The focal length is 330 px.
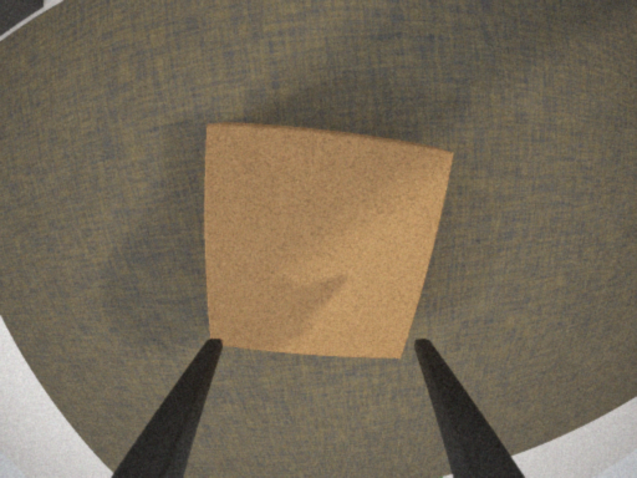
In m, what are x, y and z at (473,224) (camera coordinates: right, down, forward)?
(0.100, -0.009, 0.194)

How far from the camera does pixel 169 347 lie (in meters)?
0.23

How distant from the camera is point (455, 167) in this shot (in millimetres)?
180

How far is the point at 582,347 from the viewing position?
247mm

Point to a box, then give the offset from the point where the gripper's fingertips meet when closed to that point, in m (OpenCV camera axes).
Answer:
[317,238], offset (0.000, -0.034, 0.057)

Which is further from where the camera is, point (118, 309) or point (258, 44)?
point (118, 309)

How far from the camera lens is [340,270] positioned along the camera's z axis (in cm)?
16.5

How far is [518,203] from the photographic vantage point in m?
0.19

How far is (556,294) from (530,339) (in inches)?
1.83

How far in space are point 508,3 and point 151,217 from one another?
0.26 meters

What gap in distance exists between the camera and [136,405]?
25.6 cm

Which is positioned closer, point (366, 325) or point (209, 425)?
point (366, 325)

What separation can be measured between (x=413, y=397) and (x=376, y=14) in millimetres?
285

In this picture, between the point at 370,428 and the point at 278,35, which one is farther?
the point at 370,428

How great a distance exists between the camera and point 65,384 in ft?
0.82

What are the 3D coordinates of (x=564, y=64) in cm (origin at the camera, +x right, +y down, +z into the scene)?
(16.5, -11.7, 15.3)

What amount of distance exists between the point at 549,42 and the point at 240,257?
234 mm

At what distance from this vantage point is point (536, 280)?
8.36 inches
